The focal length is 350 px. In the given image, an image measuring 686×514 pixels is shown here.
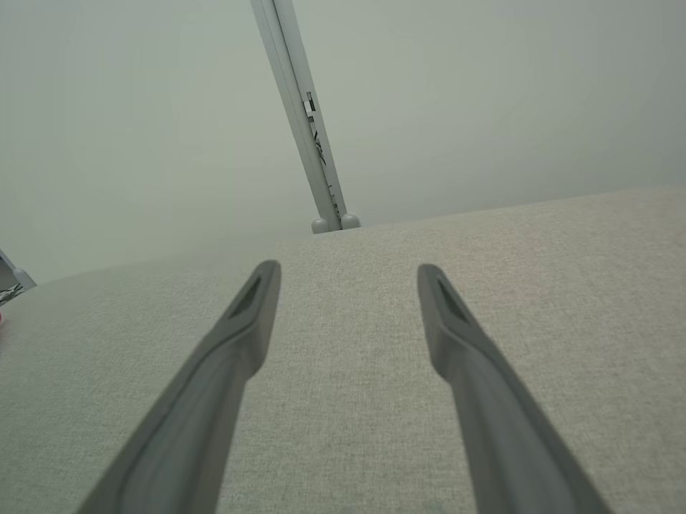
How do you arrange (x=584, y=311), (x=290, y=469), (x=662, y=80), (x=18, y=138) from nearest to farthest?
1. (x=290, y=469)
2. (x=584, y=311)
3. (x=662, y=80)
4. (x=18, y=138)

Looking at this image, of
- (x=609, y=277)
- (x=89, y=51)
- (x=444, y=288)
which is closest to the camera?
(x=444, y=288)

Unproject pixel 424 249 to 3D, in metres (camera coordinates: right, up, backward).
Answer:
(0.085, 0.008, -0.362)

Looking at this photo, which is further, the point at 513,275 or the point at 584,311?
the point at 513,275

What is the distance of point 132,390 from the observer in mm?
289

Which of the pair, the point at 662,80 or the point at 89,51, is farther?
the point at 89,51

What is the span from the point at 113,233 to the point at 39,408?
727 millimetres

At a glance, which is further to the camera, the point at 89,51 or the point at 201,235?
the point at 201,235

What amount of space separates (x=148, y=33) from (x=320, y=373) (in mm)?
701

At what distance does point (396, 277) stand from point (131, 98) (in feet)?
2.270

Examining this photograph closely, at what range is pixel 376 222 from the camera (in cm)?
76.9

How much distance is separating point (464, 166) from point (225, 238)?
0.574m

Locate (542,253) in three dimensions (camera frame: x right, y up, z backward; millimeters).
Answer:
(182, 4, -312)

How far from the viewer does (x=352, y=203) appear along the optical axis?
2.476 ft

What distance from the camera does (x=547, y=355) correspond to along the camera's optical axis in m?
0.222

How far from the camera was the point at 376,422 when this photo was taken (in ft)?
0.700

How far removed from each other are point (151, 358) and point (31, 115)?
0.791 meters

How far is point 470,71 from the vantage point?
0.571 metres

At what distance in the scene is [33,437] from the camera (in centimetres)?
27.5

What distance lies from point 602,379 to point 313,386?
18.3 cm

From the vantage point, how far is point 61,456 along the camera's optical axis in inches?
9.97

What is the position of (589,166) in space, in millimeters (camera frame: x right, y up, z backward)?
(459, 169, -622)

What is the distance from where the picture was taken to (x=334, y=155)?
0.700 meters
